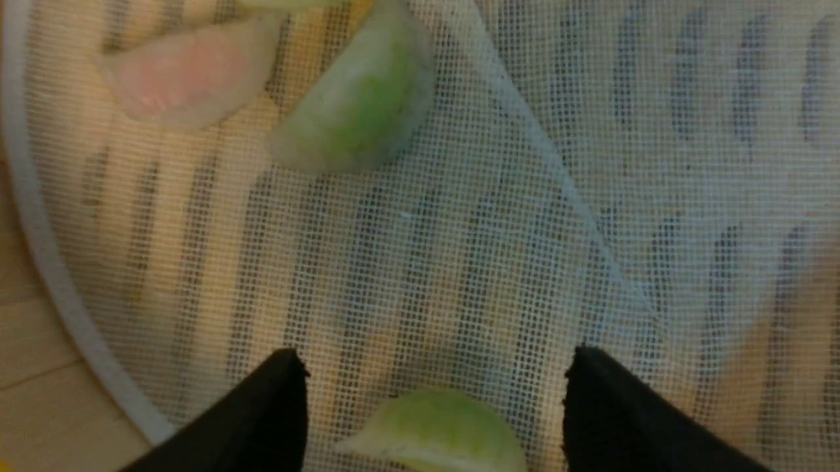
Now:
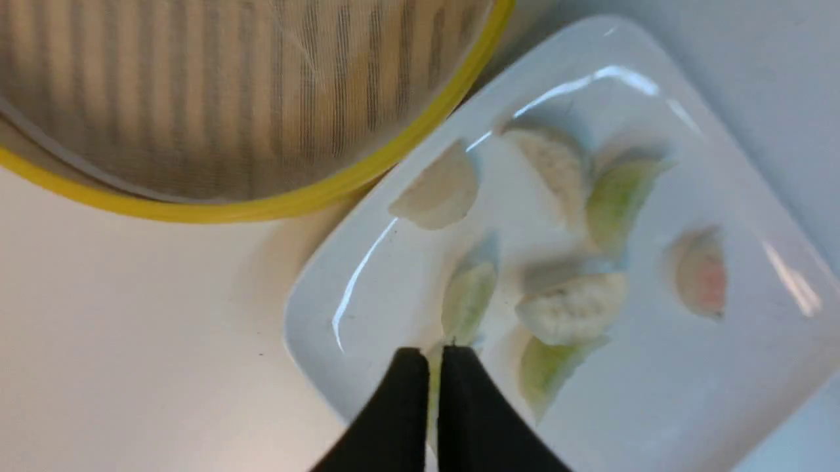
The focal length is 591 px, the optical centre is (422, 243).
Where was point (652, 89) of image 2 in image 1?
out of view
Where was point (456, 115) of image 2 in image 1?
out of view
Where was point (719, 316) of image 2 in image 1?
out of view
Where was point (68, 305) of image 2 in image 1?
out of view
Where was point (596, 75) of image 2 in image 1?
out of view
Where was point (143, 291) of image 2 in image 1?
out of view
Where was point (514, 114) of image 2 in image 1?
out of view
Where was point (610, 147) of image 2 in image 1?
out of view
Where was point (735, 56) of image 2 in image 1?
out of view
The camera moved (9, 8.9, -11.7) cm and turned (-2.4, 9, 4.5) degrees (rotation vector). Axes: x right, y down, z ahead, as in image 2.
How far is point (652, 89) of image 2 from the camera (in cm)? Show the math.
In image 1: out of view, so can't triangulate
Depth ≈ 28.0 cm
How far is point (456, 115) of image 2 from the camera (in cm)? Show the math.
In image 1: out of view, so can't triangulate
Depth ≈ 26.3 cm
